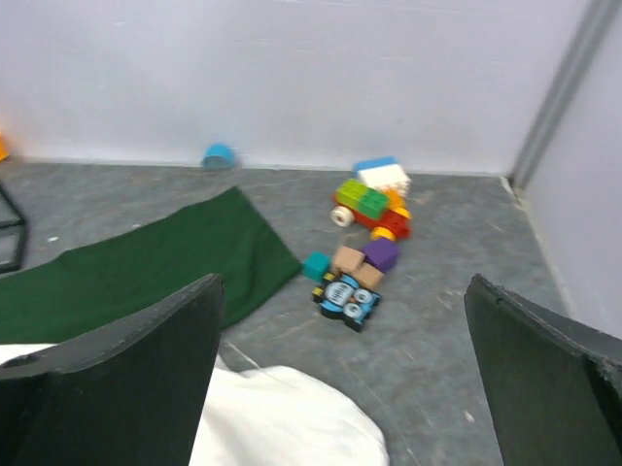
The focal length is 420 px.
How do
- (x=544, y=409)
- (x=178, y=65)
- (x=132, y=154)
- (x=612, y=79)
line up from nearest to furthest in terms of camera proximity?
(x=544, y=409), (x=612, y=79), (x=178, y=65), (x=132, y=154)

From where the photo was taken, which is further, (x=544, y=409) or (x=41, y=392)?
(x=544, y=409)

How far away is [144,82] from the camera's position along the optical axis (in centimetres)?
59.0

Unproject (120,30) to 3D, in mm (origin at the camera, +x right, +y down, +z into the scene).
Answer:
(-236, -252, 543)

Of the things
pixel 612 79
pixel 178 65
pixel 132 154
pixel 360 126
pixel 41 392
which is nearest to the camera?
pixel 41 392

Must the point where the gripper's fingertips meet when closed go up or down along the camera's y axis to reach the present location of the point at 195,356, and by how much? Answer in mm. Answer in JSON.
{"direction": "down", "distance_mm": 18}

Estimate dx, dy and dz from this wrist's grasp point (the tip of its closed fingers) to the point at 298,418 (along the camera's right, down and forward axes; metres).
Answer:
(-0.023, 0.157, 0.246)

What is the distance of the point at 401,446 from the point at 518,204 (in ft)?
1.350

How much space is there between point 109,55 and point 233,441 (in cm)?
49.4

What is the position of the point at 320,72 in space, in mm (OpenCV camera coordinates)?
(14, -217, 567)

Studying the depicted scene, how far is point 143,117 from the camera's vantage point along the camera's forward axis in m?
0.632

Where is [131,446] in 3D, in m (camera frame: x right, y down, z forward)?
(-0.036, 0.043, 0.088)

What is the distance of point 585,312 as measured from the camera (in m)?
0.489

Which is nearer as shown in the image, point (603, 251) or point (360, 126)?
point (603, 251)

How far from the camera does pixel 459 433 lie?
0.393 m

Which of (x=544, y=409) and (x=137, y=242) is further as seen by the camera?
(x=137, y=242)

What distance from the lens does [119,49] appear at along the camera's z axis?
1.839 ft

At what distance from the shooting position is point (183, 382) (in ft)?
0.374

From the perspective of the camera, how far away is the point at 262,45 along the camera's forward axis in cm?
54.6

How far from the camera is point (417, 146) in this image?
64.5cm

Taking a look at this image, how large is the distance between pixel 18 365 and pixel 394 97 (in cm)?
58.0

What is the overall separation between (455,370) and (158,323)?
40.5 cm

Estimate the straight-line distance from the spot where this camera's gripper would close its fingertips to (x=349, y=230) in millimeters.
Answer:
421

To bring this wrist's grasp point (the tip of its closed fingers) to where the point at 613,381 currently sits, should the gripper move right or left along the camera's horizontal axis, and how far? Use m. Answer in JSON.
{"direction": "right", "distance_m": 0.036}

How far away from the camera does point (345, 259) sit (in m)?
0.499

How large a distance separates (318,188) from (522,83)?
12.78 inches

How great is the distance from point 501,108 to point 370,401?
450mm
